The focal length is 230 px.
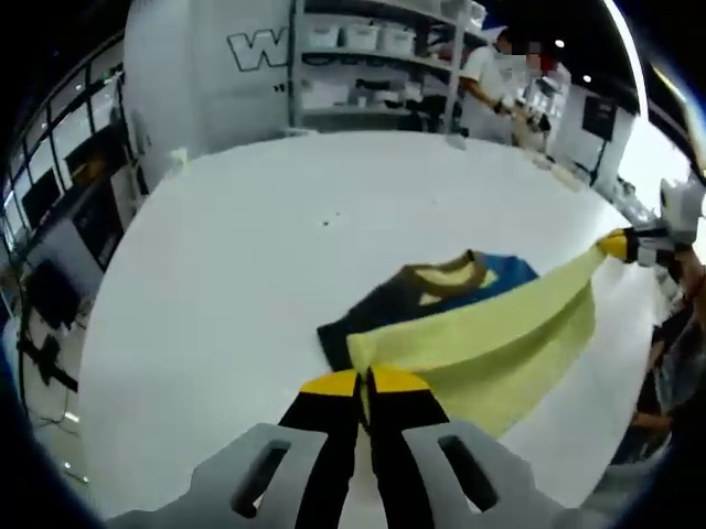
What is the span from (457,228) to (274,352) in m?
0.355

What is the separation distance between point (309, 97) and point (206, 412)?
6.772 ft

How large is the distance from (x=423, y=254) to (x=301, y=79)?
2.237 m

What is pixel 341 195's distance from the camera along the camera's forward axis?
1.473 ft

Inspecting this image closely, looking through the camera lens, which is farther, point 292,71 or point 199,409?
point 292,71

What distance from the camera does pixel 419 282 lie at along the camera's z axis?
0.293 m

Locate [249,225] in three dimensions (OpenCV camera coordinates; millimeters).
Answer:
(-187, -66, 371)

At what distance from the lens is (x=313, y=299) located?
275 millimetres

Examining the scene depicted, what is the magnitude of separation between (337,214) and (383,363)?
0.315m

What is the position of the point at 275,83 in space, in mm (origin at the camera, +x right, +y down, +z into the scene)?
(-818, -1786, 1694)

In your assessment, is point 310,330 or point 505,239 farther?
point 505,239

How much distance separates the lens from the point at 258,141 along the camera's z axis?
1090mm

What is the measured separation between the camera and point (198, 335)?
8.80 inches

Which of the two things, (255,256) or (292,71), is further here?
(292,71)

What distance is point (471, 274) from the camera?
30.4 cm

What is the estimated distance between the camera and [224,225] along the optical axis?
0.370m

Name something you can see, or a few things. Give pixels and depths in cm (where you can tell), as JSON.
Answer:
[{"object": "white table", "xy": [254, 276], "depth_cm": 29.4}, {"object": "garment", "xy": [485, 331]}]

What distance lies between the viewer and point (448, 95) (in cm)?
178.3
